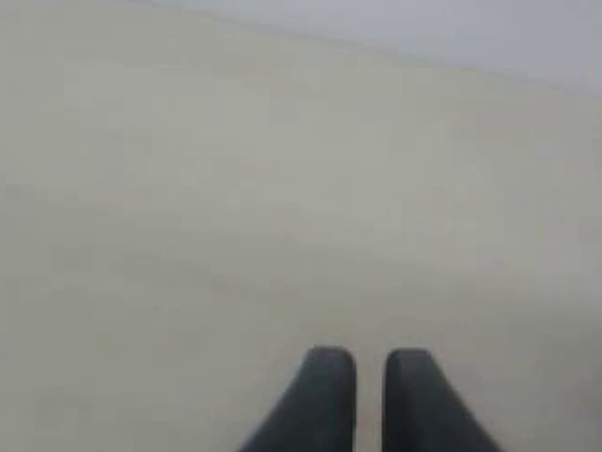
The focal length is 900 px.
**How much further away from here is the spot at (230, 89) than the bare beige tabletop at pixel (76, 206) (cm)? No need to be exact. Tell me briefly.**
14 centimetres farther.

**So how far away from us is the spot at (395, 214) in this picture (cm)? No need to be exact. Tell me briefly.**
50 centimetres from the camera.

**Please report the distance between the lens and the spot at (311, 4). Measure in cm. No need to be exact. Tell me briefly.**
Estimated at 69 centimetres.

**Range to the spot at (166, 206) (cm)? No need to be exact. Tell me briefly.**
48 centimetres or so.

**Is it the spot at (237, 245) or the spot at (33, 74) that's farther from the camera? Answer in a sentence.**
I'd go with the spot at (33, 74).

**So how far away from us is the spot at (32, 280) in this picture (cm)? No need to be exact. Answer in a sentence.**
It's 41 centimetres away.

